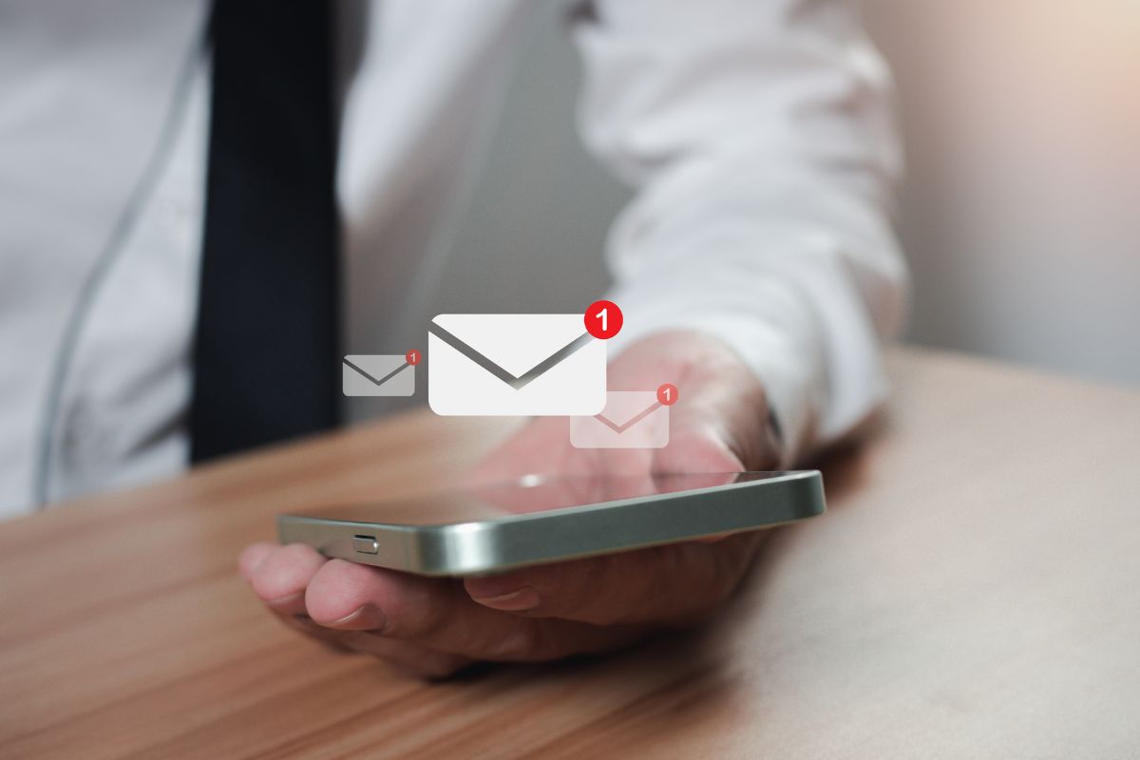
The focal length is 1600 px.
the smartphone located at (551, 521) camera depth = 35 cm.
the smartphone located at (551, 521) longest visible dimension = 12 cm.
